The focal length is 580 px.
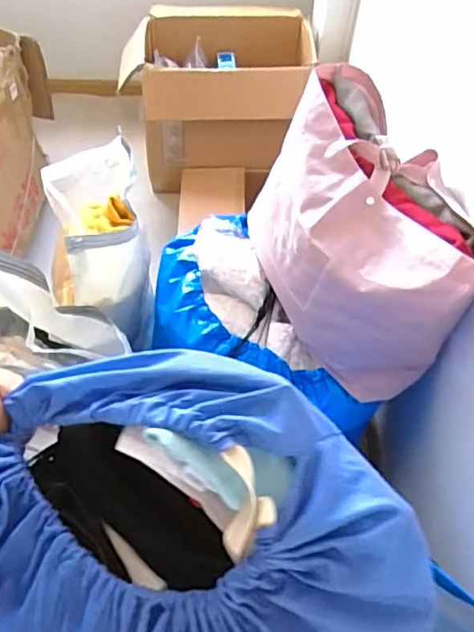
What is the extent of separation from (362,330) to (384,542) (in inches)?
22.14

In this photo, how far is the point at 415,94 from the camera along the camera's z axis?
6.002ft

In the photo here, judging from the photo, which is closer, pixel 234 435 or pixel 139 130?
pixel 234 435

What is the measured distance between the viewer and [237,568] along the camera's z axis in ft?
1.256

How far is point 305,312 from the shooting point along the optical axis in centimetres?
100.5

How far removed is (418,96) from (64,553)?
70.88 inches

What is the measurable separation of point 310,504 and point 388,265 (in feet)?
1.760

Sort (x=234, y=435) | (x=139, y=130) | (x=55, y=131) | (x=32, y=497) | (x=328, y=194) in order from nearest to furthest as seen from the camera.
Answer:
(x=234, y=435) → (x=32, y=497) → (x=328, y=194) → (x=55, y=131) → (x=139, y=130)

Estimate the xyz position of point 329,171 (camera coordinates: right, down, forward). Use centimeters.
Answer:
(14.7, -23.1, 91.8)

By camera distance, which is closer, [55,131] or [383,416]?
[383,416]

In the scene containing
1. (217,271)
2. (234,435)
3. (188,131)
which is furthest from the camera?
(188,131)

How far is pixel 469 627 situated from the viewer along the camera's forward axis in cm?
64.9

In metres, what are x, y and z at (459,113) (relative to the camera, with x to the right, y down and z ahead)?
(0.708, -0.646, 1.846)

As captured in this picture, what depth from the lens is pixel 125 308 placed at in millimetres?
1096

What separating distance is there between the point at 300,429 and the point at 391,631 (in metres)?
0.131

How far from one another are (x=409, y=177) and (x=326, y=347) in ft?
1.019

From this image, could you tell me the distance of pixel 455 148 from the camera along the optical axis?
1893 mm

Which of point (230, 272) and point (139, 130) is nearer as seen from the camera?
point (230, 272)

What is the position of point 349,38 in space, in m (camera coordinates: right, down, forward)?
(0.340, -0.837, 1.705)

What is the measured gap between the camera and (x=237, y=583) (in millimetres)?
382

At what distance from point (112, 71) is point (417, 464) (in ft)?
6.644

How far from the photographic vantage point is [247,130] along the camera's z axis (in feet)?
5.455

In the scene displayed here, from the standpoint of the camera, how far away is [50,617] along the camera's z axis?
0.407 metres
